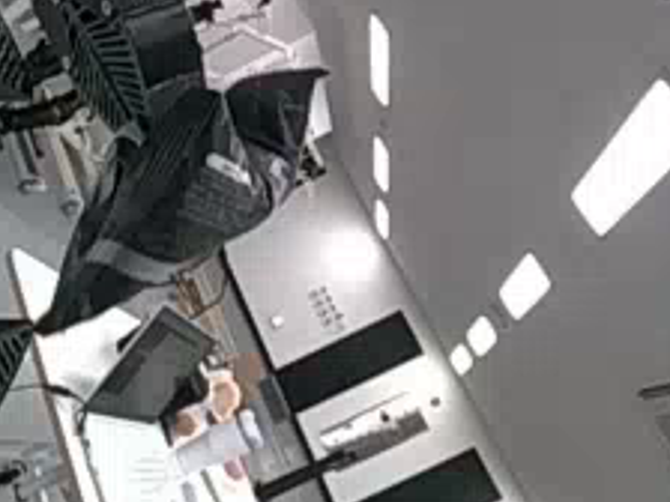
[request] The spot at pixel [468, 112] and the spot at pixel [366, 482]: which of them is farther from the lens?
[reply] spot at pixel [366, 482]
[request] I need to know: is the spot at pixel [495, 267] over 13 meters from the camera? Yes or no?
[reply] No
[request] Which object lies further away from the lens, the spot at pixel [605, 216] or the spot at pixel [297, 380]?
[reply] spot at pixel [297, 380]
